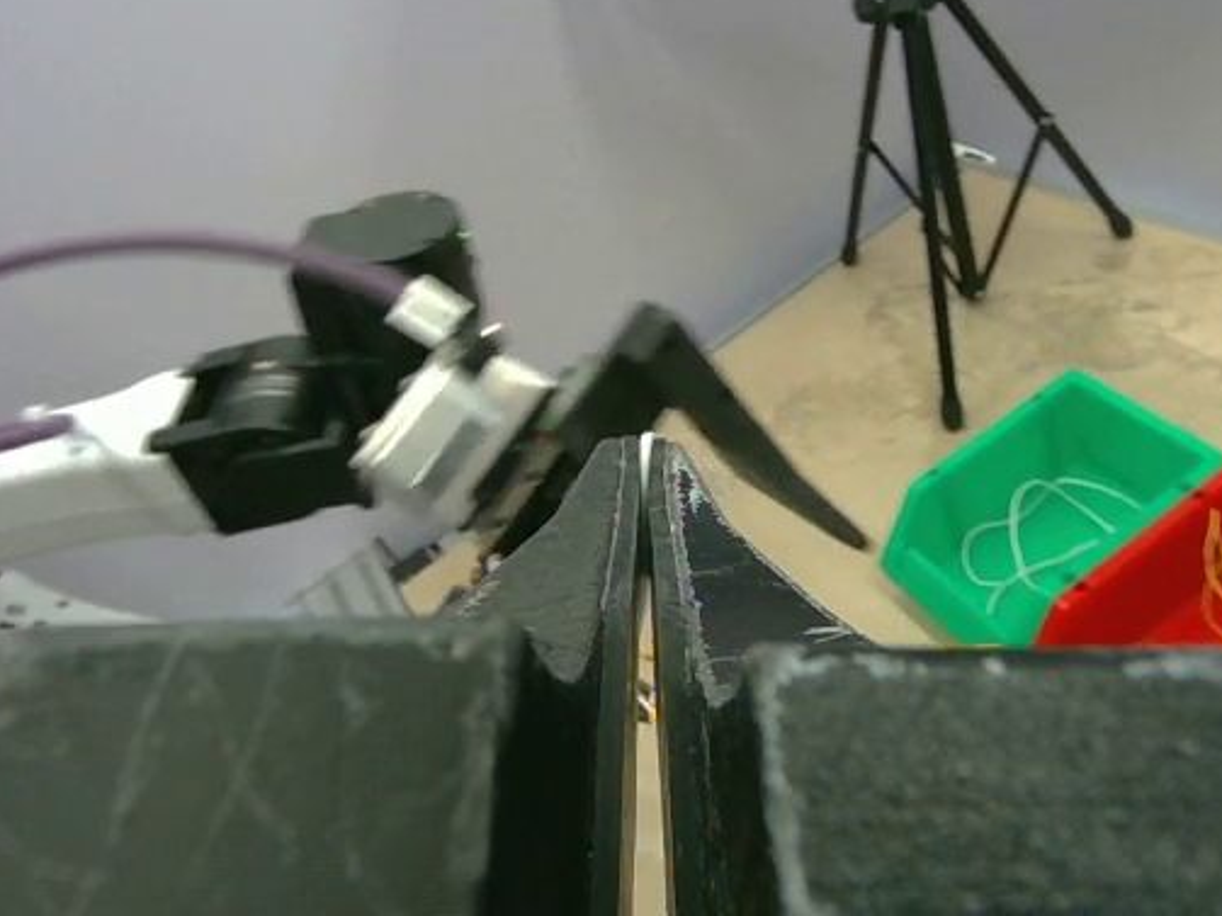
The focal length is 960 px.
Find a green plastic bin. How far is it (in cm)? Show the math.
Pixel: (1082, 440)
Endpoints: (926, 606), (1141, 408)
Size in the image = sqrt((1141 - 926)**2 + (606 - 408)**2) = 292 px
True size ~ 18.1 cm
Distance from the camera = focal length * true size / size in the image = 960 * 18.1 / 292 = 59.5 cm
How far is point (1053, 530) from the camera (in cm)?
63.6
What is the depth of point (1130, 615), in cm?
54.0
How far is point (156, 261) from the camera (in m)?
0.69
